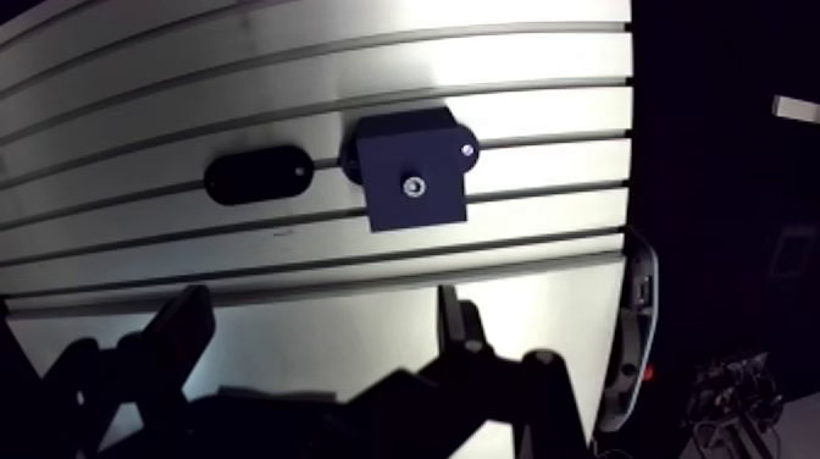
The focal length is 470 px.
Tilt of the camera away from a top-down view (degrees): 27
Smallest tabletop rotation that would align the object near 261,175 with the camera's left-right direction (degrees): 5
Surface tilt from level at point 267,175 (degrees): 22
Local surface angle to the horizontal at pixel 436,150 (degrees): 1
